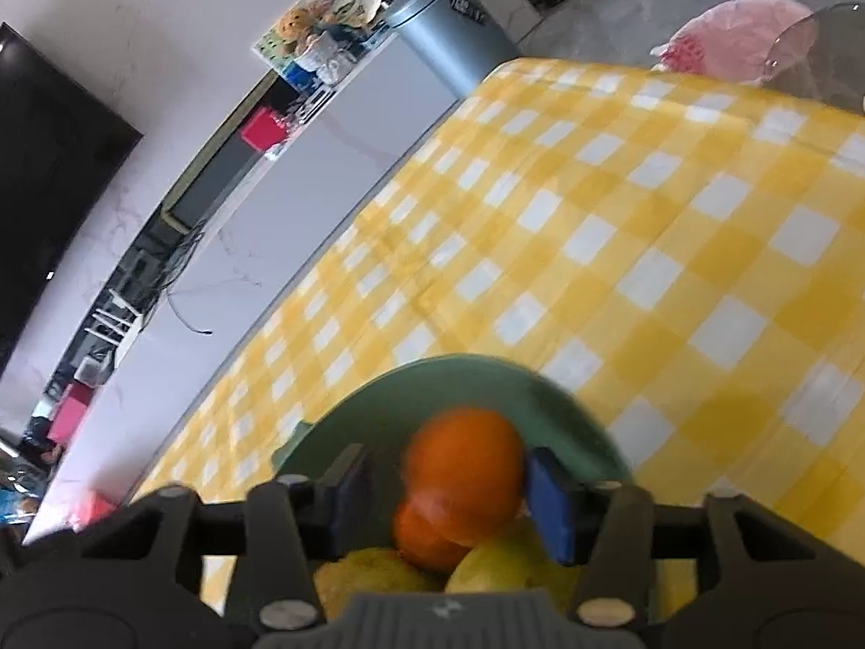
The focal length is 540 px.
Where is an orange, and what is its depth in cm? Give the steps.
Pixel: (462, 464)
Edges: (419, 512), (516, 431)
Size in the image = sqrt((516 - 419)^2 + (512 - 431)^2) = 126 px
Actual size ≈ 3.1 cm
Distance from the camera = focal length * actual size / size in the image = 540 * 3.1 / 126 = 13.3 cm
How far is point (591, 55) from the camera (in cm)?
130.0
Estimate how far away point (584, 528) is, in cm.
9.3
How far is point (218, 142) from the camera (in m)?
1.693
